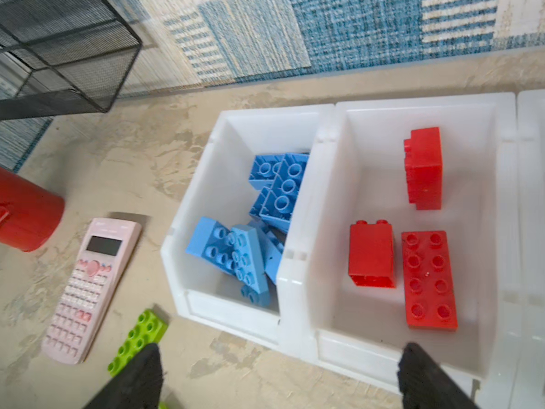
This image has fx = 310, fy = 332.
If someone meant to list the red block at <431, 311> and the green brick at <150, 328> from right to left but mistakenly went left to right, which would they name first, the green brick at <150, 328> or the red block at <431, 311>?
the green brick

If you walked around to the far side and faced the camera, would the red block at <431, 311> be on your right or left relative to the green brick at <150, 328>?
left

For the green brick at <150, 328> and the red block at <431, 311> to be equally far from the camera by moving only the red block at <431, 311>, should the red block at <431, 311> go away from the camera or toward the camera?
away from the camera

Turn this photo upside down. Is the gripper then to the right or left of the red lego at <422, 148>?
right

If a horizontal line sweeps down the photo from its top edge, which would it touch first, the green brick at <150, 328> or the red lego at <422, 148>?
the red lego

